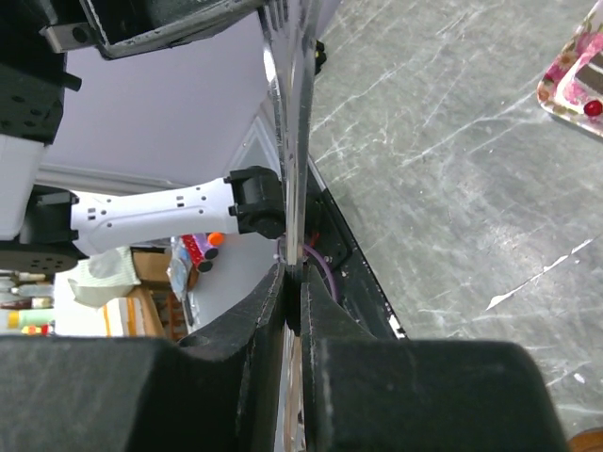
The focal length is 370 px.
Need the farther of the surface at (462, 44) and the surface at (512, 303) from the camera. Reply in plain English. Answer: the surface at (462, 44)
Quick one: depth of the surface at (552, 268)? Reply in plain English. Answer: Approximately 32.8 cm.
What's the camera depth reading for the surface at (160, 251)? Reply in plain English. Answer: 230.0 cm, roughly.
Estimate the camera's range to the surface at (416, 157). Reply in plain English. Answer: Estimated at 45.3 cm.
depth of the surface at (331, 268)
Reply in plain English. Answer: It's roughly 54.0 cm from the lens.
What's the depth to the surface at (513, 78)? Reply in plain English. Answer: Roughly 37.0 cm from the viewpoint.
